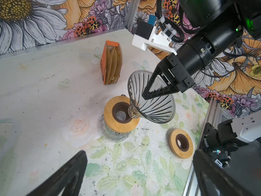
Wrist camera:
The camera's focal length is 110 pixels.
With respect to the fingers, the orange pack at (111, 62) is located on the left.
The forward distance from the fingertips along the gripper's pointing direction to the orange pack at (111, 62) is three hundred seventy-six millimetres.
